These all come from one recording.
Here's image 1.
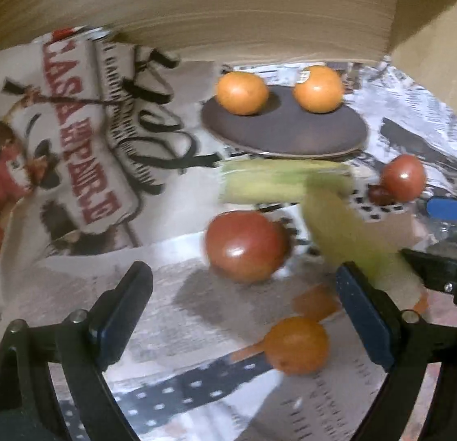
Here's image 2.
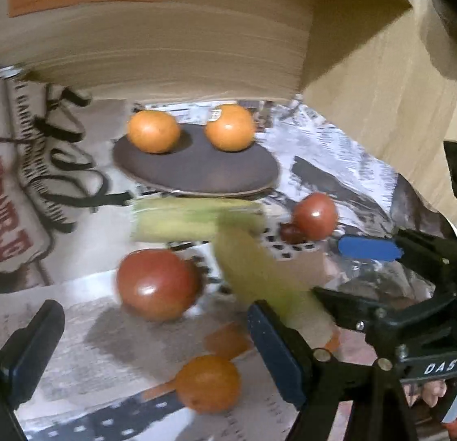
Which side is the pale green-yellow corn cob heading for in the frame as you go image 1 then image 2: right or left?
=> left
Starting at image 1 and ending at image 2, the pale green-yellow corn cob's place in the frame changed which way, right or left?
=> left
